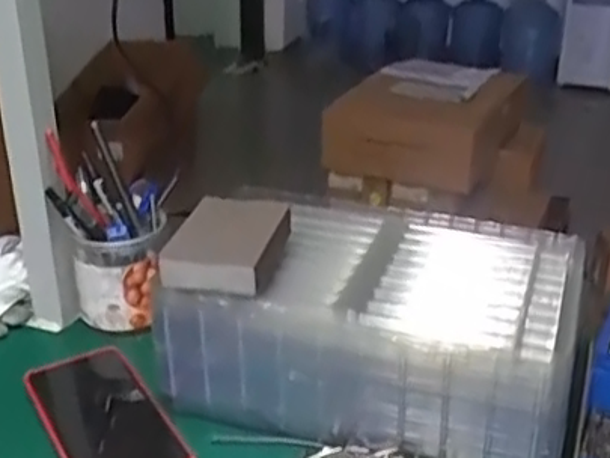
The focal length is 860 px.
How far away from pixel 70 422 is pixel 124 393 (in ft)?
0.215

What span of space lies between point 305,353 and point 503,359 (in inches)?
4.91

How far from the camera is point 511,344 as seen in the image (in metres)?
0.537

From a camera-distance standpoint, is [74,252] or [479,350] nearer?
[479,350]

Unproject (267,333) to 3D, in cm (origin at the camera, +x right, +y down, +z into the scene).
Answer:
(-2.5, 6.8, 56.1)

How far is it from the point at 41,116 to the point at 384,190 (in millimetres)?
1329

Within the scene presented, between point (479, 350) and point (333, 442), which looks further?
point (333, 442)

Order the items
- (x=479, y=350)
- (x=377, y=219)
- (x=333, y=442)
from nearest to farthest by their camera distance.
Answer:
1. (x=479, y=350)
2. (x=333, y=442)
3. (x=377, y=219)

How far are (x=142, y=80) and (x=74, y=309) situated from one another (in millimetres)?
1751

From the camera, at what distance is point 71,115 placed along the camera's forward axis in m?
2.416

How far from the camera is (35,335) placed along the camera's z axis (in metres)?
0.724

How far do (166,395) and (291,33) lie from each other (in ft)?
7.666

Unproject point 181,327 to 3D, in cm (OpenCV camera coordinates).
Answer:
(-8.4, 6.7, 58.4)

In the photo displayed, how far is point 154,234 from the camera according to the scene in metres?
0.694

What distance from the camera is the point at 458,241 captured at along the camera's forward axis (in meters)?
0.650

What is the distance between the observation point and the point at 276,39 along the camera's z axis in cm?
284.8

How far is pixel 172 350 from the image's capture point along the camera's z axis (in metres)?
0.597

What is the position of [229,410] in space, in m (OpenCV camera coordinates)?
(-0.053, 0.127, 0.602)

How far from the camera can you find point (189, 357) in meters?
0.595

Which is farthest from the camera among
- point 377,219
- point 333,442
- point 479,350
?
point 377,219

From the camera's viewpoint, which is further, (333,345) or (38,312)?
(38,312)

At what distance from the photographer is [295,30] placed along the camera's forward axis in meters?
2.807

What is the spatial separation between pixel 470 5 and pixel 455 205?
0.541 m
